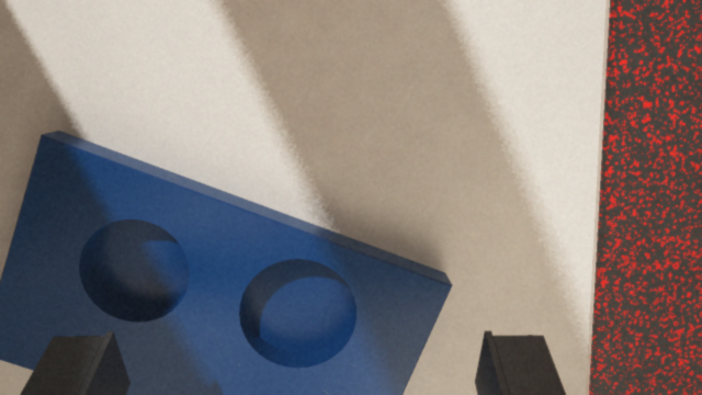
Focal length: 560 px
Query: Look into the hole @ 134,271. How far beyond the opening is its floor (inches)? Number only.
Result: 0.4
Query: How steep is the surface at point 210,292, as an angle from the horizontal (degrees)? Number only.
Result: 0
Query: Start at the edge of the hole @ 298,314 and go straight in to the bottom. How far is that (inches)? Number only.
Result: 0.3
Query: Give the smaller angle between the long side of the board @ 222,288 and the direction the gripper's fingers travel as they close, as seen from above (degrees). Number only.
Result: 22
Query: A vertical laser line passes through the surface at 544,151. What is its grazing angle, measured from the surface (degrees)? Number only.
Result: 90
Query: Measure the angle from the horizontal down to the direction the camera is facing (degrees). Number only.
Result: 77
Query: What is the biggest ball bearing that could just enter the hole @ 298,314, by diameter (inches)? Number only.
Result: 1.2
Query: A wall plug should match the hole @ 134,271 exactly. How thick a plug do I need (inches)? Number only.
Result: 1.1
